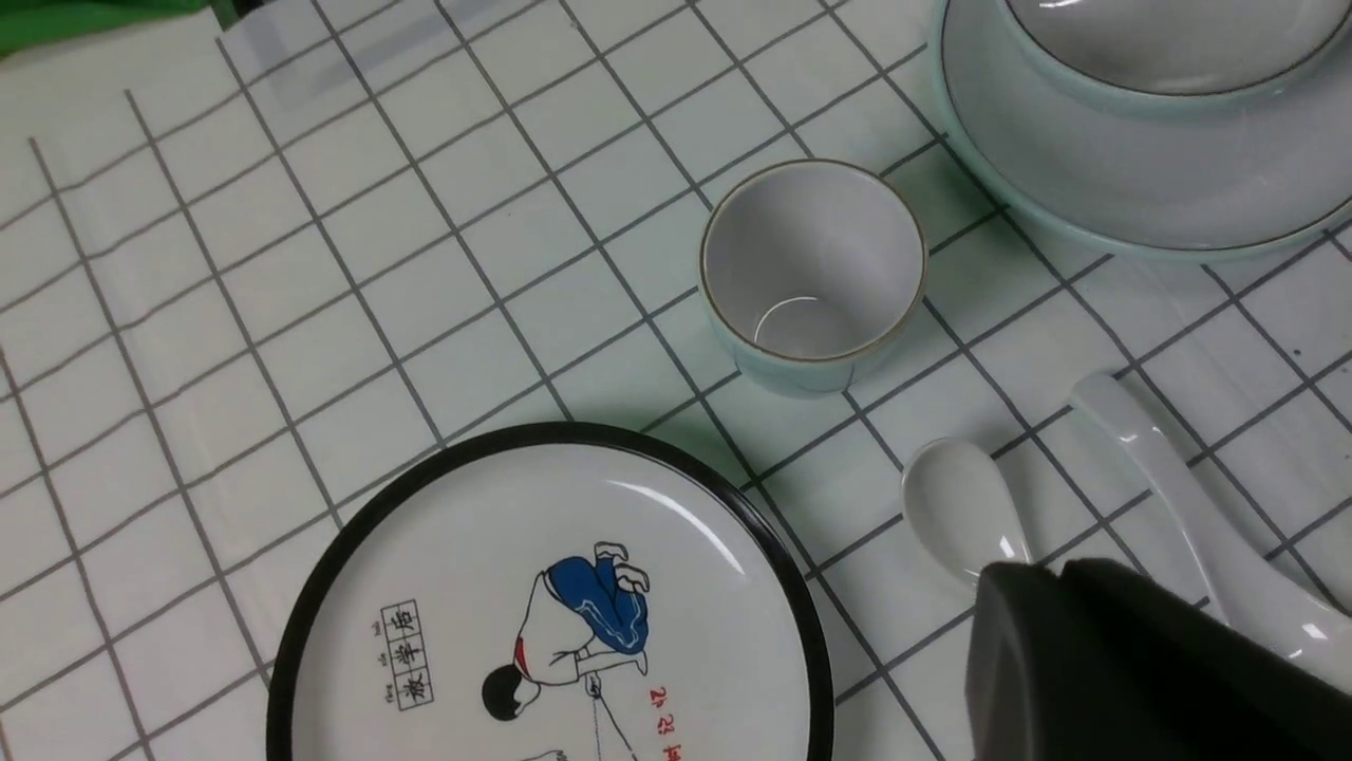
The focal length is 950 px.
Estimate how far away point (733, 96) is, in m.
0.42
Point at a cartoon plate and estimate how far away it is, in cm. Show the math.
Location: (464, 529)
Endpoints: (301, 591), (807, 591)
Apparent size = 807 − 301 = 506 px
True size ≈ 17.8 cm
Depth = focal length × true size ÷ apparent size = 950 × 17.8 ÷ 506 = 33.4 cm
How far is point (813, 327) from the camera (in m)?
0.38
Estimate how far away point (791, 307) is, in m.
0.38
